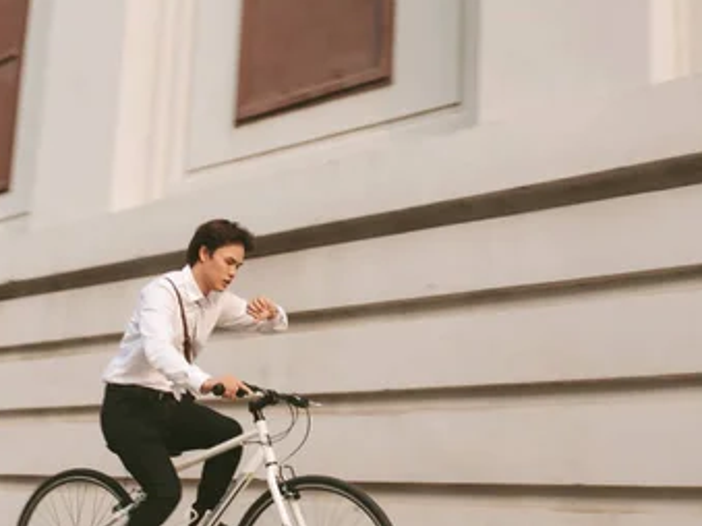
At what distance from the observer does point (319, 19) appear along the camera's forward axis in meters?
6.39

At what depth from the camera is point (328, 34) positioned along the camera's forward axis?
632cm

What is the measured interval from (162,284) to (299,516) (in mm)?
1117

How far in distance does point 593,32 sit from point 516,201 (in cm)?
80

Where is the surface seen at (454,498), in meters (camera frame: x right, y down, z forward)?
(0.46, 1.04, 4.87)

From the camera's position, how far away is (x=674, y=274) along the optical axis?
14.5ft

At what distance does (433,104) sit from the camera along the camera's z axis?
572 centimetres

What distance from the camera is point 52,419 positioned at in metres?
6.95

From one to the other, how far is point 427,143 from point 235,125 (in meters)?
1.89

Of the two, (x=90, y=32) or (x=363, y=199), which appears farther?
(x=90, y=32)

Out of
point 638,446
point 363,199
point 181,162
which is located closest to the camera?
point 638,446

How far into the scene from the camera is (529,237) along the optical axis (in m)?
4.85

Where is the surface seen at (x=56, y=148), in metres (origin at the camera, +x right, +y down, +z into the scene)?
(-2.03, -0.80, 7.49)

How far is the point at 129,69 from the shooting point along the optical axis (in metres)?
7.17

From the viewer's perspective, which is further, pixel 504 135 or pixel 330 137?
pixel 330 137

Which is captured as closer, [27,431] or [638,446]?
[638,446]

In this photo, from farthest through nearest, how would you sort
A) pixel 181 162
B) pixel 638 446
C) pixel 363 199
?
1. pixel 181 162
2. pixel 363 199
3. pixel 638 446

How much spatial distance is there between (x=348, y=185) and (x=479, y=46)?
0.91 m

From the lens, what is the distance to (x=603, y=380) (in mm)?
4495

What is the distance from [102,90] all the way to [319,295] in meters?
2.61

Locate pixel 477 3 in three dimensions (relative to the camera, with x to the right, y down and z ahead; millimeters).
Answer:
(617, -1278, 5497)

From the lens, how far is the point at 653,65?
4.70m

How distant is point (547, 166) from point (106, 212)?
325 centimetres
